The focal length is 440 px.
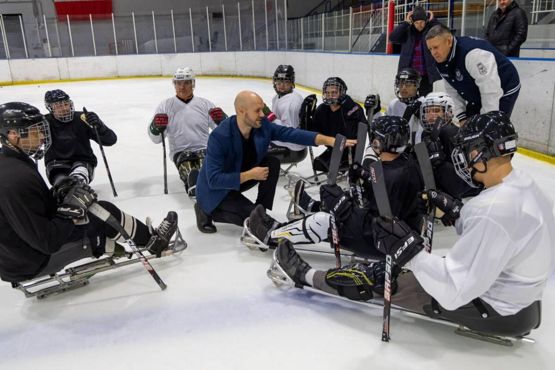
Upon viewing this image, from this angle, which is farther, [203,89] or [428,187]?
[203,89]

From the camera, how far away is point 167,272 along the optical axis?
281 cm

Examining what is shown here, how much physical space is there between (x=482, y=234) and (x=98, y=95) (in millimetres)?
11430

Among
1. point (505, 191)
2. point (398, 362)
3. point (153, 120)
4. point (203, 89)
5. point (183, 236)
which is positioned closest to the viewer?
point (505, 191)

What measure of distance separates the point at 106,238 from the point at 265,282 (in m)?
0.99

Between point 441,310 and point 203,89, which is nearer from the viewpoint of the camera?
point 441,310

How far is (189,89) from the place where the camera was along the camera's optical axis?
444 centimetres

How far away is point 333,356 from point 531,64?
4.40m

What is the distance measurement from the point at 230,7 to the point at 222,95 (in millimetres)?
6771

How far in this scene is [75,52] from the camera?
15742mm

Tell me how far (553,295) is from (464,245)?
1.23 meters

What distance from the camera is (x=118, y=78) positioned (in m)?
15.9

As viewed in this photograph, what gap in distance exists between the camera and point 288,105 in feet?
14.7

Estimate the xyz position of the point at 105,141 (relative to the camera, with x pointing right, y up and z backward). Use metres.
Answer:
(-1.69, 0.43, -4.34)

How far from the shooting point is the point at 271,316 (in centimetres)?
228

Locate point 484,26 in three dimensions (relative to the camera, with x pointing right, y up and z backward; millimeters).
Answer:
(2931, 2247, -6281)

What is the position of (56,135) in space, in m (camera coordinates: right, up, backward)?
(-2.00, 0.45, -4.01)

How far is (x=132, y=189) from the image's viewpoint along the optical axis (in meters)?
4.47

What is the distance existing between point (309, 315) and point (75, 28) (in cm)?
1660

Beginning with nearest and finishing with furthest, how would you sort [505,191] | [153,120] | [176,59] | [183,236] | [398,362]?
[505,191] < [398,362] < [183,236] < [153,120] < [176,59]

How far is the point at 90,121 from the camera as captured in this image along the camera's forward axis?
4012mm

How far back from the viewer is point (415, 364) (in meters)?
1.90

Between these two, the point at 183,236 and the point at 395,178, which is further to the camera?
the point at 183,236
